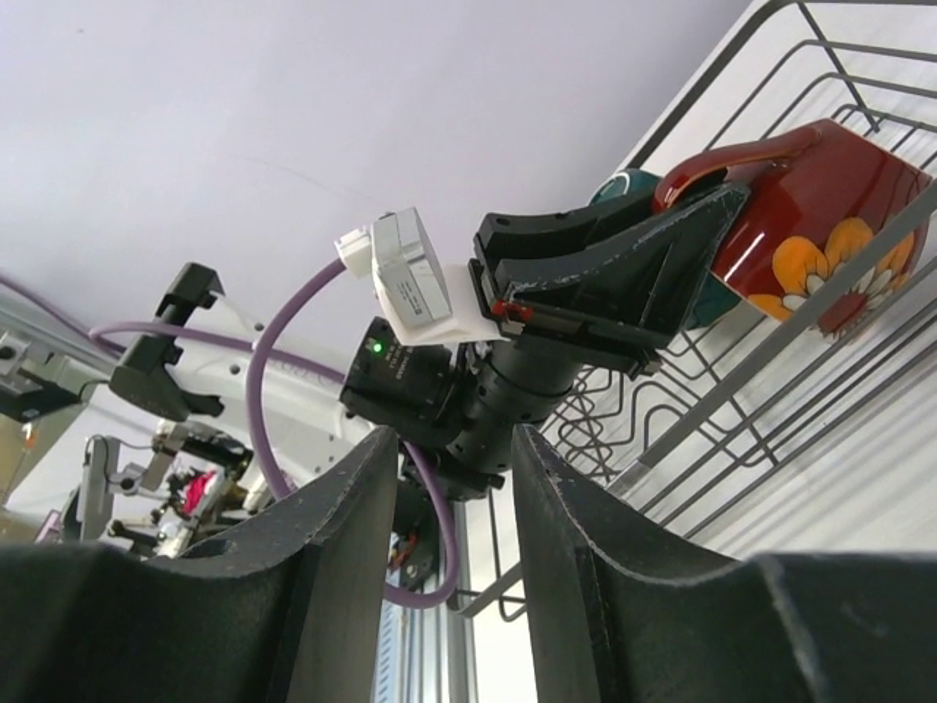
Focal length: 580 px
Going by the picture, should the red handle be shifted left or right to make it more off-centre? Right
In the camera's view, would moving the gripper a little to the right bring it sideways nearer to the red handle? Yes
